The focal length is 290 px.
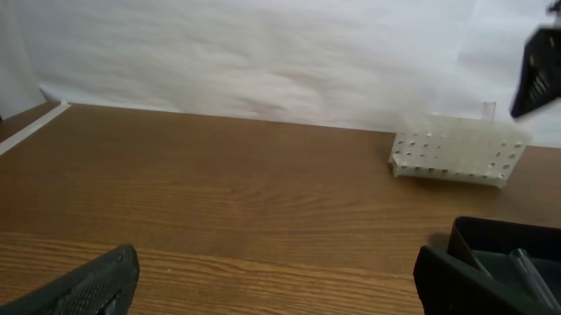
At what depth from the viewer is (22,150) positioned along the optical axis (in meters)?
0.46

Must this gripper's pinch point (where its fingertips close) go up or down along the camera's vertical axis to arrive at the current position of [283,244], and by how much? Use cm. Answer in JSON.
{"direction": "down", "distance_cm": 6.4}

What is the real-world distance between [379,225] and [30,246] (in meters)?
0.40

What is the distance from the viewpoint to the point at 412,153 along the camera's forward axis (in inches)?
17.93

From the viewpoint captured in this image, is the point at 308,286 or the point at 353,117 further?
the point at 353,117

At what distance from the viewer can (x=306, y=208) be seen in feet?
1.27

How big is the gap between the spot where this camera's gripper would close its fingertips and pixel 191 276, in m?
0.22

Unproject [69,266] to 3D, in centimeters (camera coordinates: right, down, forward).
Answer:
(-20.6, 10.9, 28.4)

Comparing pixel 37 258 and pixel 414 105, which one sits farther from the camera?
pixel 414 105

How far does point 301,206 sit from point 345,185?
92 millimetres

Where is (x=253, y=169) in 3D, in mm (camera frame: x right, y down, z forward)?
(-33, 18, 463)

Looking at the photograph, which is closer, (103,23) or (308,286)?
(308,286)

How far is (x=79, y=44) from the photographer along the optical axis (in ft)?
1.85

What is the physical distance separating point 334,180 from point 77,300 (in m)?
0.41

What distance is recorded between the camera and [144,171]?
0.44 metres

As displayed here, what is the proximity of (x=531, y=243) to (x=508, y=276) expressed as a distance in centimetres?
5.8

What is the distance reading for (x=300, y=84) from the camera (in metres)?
0.58

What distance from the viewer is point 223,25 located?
53.2cm

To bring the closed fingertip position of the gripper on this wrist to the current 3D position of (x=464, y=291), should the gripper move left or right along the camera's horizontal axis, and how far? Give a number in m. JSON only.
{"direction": "right", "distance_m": 0.047}

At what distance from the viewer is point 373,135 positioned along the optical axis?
60.6 cm

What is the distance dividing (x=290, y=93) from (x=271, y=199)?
10.98 inches

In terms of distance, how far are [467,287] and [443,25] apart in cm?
58.5

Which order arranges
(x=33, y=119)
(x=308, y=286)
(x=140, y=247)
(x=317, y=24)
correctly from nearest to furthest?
(x=308, y=286), (x=140, y=247), (x=317, y=24), (x=33, y=119)

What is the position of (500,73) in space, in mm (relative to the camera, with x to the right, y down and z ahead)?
(441, -165, 548)

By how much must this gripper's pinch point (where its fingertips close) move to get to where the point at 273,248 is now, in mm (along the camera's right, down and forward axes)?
(-1, 66, 227)

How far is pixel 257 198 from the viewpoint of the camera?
1.310ft

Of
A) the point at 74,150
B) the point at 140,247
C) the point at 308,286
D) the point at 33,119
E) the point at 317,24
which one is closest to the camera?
the point at 308,286
